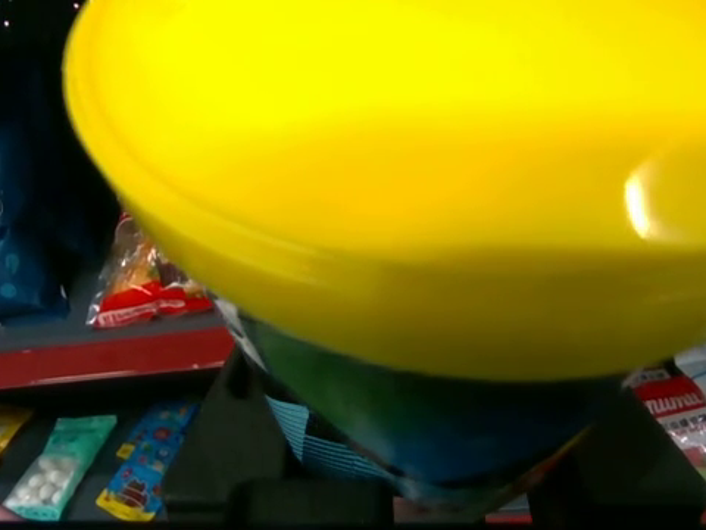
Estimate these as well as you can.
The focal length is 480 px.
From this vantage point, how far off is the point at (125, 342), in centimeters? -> The depth is 52 cm.
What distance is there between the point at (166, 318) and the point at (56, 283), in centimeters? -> Around 23 cm, point to point.
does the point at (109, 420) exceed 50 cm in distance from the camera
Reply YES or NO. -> YES
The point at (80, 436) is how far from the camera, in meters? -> The point at (80, 436) sits about 0.99 m away.
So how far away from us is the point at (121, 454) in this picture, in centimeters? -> About 90 cm from the camera.
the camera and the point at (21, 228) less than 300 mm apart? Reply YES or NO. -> NO
